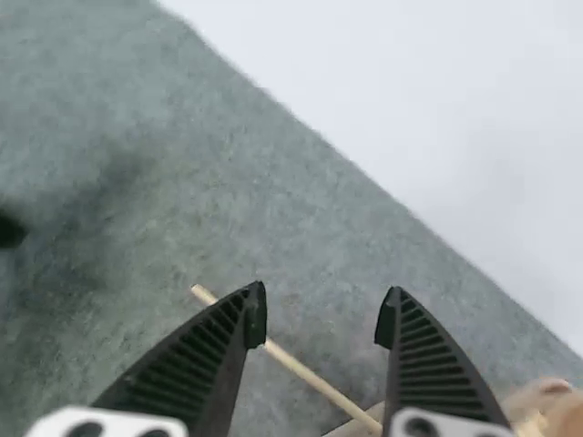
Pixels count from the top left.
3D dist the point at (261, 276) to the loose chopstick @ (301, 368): 3.1 inches.
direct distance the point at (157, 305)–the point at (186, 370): 9.0 inches.
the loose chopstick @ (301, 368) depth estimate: 12.7 inches.
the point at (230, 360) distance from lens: 4.0 inches.
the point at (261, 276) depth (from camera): 13.6 inches.
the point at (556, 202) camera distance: 13.9 inches.
